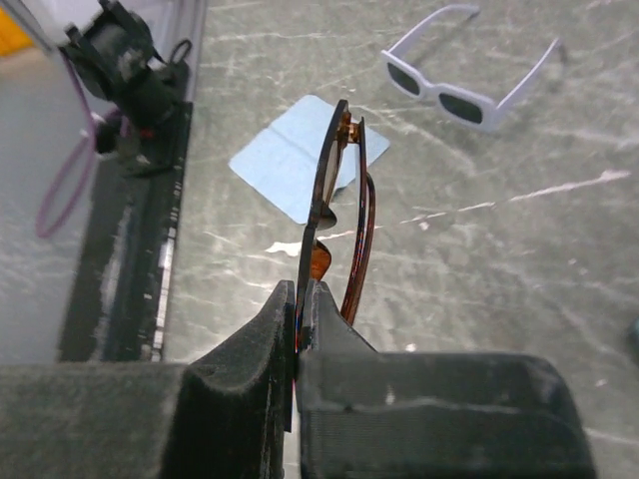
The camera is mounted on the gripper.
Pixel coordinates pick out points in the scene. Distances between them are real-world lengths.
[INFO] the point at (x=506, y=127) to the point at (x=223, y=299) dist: 0.323m
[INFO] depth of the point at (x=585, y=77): 0.425m
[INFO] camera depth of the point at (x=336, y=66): 0.536m
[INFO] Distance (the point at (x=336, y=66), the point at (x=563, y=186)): 0.302m
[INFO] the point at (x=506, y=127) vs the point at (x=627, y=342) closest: the point at (x=627, y=342)
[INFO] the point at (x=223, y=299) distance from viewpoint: 0.413m
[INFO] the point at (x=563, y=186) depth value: 0.375m
